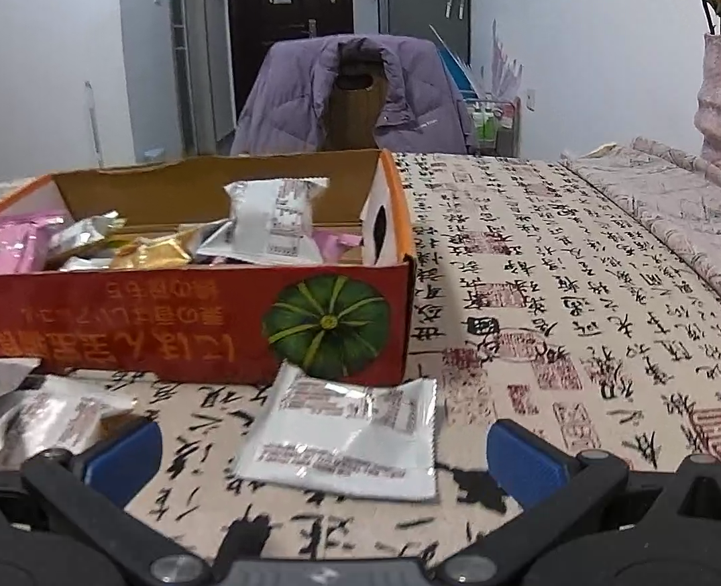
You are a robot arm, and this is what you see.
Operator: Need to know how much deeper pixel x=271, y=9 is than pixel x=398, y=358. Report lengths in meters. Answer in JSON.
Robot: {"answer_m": 3.897}
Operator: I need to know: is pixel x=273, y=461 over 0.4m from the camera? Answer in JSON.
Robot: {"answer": false}
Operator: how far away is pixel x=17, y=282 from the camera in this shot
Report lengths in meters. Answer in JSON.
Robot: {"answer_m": 0.216}
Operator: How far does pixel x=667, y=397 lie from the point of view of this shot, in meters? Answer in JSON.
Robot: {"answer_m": 0.235}
